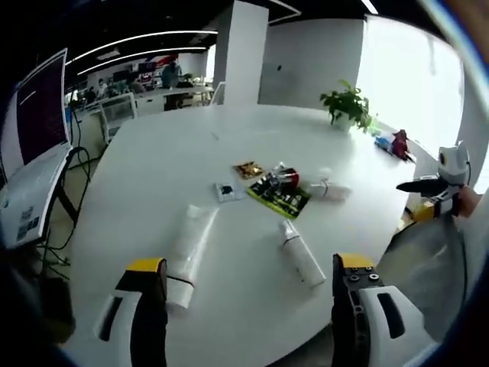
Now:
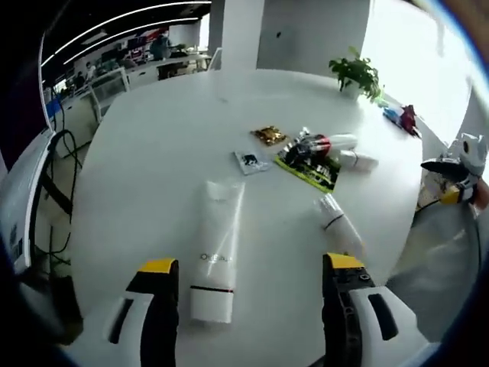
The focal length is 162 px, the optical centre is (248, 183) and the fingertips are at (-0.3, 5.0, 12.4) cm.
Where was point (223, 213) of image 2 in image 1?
[196, 229]
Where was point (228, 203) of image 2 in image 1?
[201, 222]
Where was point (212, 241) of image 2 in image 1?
[184, 249]
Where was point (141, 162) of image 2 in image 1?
[140, 184]
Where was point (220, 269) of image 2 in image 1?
[185, 268]
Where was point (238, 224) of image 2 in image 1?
[206, 237]
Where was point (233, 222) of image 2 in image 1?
[202, 236]
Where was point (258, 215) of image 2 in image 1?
[225, 234]
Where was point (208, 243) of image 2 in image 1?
[181, 251]
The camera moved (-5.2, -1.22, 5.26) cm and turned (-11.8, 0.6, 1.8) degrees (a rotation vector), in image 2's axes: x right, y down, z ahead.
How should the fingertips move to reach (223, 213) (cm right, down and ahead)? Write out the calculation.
In image 1: (196, 229)
Lens distortion: too large to triangulate
Depth by eye ≈ 19.9 cm
Right of the camera = (x − centre x) × depth ÷ focal length = (223 − 248) × 19.9 ÷ 162 = -3.1 cm
Down from the camera = (y − centre y) × depth ÷ focal length = (213 − 183) × 19.9 ÷ 162 = 3.7 cm
Offset = (right, down, depth) − fingertips = (-3.1, 3.7, 19.9) − (-0.3, 5.0, 12.4) = (-2.8, -1.3, 7.5) cm
Would closing now pinch that exact spot? no
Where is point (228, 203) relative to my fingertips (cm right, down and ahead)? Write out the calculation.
In image 1: (201, 222)
Lens distortion: small
With the camera's turn undone = (201, 222) rotated by (11.8, -0.6, -1.8) degrees = (201, 189)
Disparity in x = 201 − 228 = -27 px
Pixels from centre = 201 − 248 = -47 px
Depth = (focal length × move right − pixels from centre × move ahead) ÷ disparity = (162 × (-5.2) − (-47) × 5.26) ÷ (-27) = (-842.4 − (-247.22)) ÷ (-27) = -595.18 ÷ (-27) = 22.0 cm
Right of the camera = (x − centre x) × depth ÷ focal length = (228 − 248) × 22.0 ÷ 162 = -2.7 cm
Down from the camera = (y − centre y) × depth ÷ focal length = (203 − 183) × 22.0 ÷ 162 = 2.7 cm
Offset = (right, down, depth) − fingertips = (-2.7, 2.7, 22.0) − (-0.3, 5.0, 12.4) = (-2.4, -2.3, 9.6) cm
Would closing now pinch that exact spot? no
